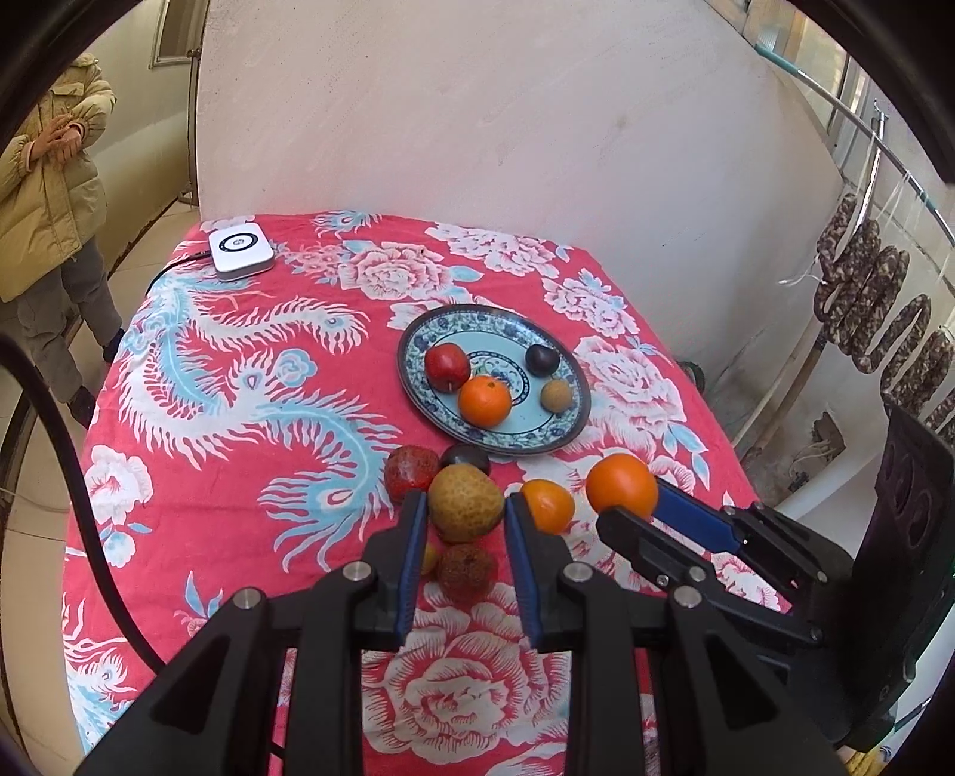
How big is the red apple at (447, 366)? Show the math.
Real size ≈ 3.2 cm
Opposite edges: (442, 344), (453, 391)
Size in the image = √((453 - 442)² + (391 - 344)²) = 48 px
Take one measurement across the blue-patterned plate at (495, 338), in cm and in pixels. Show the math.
Real size ≈ 14.6 cm
Opposite edges: (400, 340), (586, 418)
Size in the image = √((586 - 400)² + (418 - 340)²) = 202 px
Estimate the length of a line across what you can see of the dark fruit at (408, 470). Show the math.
Real size ≈ 3.1 cm
Opposite edges: (384, 482), (438, 457)
Size in the image = √((438 - 384)² + (482 - 457)²) = 60 px
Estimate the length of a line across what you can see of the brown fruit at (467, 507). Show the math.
Real size ≈ 2.5 cm
Opposite edges: (443, 468), (483, 534)
Size in the image = √((483 - 443)² + (534 - 468)²) = 77 px
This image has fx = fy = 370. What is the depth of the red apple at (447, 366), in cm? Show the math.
Depth = focal length × real size / size in the image = 370 × 3.2 / 48 = 24.7 cm
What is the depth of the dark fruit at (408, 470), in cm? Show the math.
Depth = focal length × real size / size in the image = 370 × 3.1 / 60 = 19.1 cm
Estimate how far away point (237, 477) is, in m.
0.18
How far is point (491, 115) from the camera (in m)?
0.33
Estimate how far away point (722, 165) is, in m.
0.40
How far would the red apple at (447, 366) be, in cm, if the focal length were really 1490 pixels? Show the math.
Depth = focal length × real size / size in the image = 1490 × 3.2 / 48 = 99.3 cm
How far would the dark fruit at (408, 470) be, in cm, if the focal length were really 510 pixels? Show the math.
Depth = focal length × real size / size in the image = 510 × 3.1 / 60 = 26.4 cm
